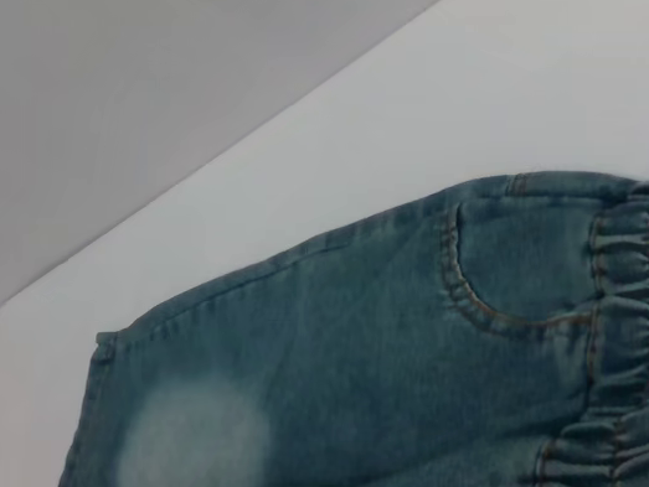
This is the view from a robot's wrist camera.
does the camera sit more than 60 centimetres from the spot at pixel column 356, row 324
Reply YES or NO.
NO
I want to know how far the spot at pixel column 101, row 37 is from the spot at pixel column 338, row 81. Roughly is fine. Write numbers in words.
seventeen centimetres
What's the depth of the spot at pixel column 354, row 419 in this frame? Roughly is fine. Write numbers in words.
thirty-six centimetres
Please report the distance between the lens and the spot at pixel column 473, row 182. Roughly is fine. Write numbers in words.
thirty-six centimetres
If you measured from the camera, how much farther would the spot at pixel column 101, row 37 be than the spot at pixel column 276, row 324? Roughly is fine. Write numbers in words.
seven centimetres
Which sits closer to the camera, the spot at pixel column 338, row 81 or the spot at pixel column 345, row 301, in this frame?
the spot at pixel column 345, row 301
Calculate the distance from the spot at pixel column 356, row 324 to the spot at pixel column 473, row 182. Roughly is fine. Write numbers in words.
nine centimetres
